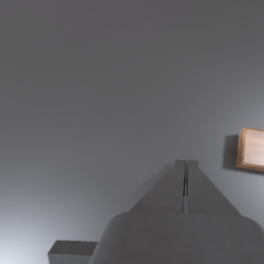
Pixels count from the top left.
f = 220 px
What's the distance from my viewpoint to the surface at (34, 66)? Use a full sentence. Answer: The distance between the lens and the surface at (34, 66) is 206 millimeters.
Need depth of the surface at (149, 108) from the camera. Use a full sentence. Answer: As far as I can tell, the surface at (149, 108) is 166 millimeters from the camera.
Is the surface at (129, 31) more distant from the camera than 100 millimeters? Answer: yes
